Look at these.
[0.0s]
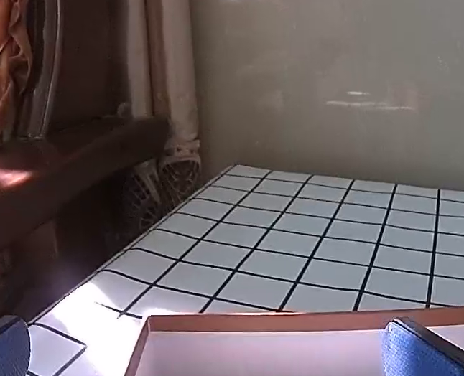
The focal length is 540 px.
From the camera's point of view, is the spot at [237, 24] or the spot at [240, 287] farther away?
The spot at [237, 24].
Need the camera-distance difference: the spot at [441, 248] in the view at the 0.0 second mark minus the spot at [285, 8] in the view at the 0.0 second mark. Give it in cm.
Around -16.6 centimetres.
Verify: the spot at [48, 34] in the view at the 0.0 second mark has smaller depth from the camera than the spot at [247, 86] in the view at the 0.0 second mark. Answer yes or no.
Yes.
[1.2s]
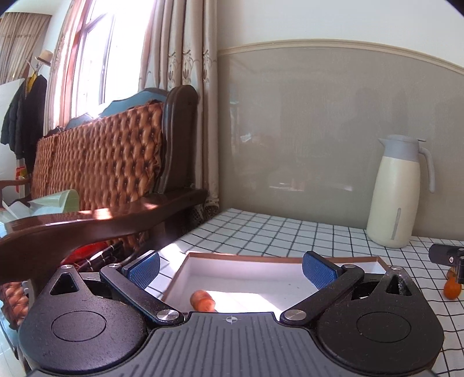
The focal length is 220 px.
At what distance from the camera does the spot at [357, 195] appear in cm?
Around 55.3 centimetres.
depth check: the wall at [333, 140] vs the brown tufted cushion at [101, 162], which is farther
The brown tufted cushion.
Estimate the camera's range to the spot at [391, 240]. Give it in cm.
Around 40.6 centimetres.
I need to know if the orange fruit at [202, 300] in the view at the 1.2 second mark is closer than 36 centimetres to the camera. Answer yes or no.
Yes.
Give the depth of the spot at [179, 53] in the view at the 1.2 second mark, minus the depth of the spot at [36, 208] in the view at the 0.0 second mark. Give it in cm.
21.6 centimetres.
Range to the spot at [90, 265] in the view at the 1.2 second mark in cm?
Around 47.4 centimetres.
